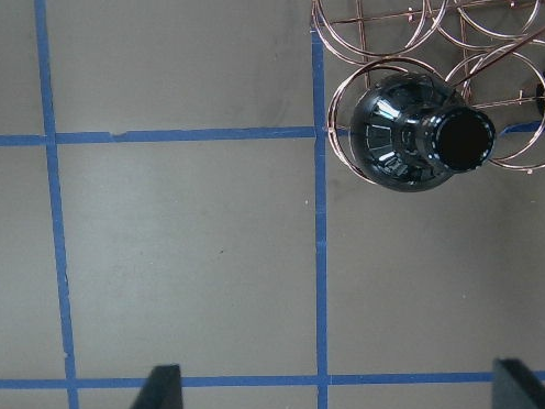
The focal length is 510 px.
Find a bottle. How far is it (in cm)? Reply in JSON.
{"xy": [416, 135], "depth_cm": 23.5}
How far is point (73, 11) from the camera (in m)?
0.445
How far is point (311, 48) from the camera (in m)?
0.447
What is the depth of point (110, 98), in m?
0.456
